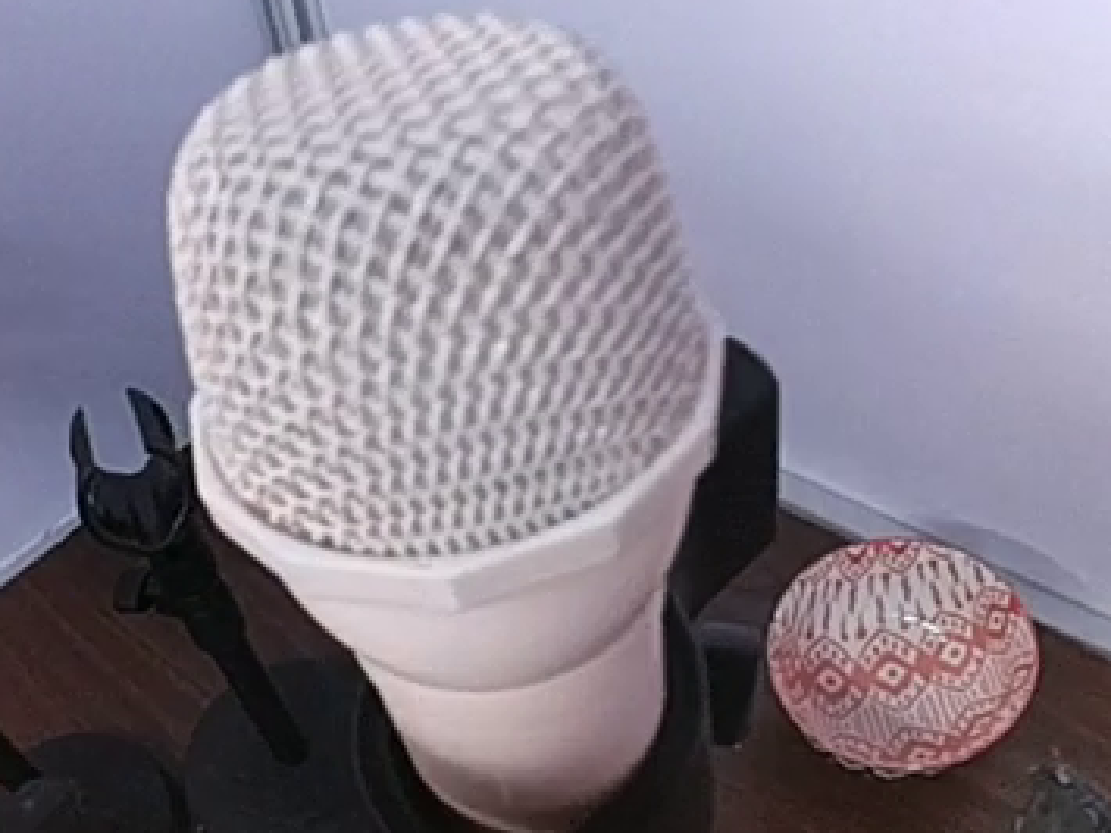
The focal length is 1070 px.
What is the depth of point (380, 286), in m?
0.07
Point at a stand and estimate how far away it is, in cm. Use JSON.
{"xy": [273, 784], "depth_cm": 43.0}
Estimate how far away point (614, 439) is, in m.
0.08
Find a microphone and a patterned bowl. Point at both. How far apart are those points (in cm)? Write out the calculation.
Microphone: pixel (452, 339), depth ≈ 7.6 cm
Patterned bowl: pixel (906, 659), depth ≈ 45.0 cm
Offset across the image ≈ 24.5 cm
Depth offset = 45.0 − 7.6 = 37.4 cm
Distance = √(offset across the image² + depth offset²) = √(24.5² + 37.4²) = 44.7 cm
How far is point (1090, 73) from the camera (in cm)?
35.6
